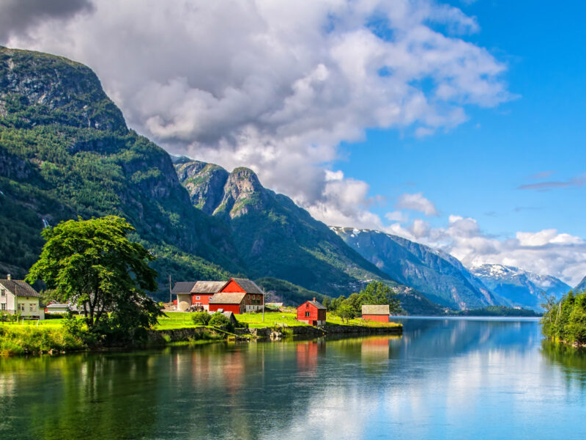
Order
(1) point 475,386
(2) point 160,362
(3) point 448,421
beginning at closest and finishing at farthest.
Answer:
1. (3) point 448,421
2. (1) point 475,386
3. (2) point 160,362

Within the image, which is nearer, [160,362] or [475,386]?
[475,386]

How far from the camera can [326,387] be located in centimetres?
4371

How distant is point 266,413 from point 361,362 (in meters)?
31.4

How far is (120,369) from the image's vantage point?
51.6m

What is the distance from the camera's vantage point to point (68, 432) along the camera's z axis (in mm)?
28832

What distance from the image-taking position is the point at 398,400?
38872mm

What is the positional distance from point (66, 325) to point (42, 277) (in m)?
7.33

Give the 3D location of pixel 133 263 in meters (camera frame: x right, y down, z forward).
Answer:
(-21.51, 5.89, 76.63)

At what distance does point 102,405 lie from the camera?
3510 centimetres

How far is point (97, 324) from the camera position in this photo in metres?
71.9

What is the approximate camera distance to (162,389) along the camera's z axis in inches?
1619

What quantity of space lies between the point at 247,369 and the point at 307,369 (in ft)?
20.2

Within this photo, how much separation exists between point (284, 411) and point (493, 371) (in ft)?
105

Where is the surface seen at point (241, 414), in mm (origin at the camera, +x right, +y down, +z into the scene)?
(-3020, 11430, 33047)

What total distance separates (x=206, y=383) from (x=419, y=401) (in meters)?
16.5

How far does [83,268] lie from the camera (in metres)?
70.4

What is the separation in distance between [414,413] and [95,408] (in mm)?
19497

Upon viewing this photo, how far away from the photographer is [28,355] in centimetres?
6301

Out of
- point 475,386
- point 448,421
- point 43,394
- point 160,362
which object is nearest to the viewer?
point 448,421

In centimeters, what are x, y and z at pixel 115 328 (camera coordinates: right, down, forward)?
(-2262, 1378, 7236)

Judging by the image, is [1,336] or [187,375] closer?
[187,375]
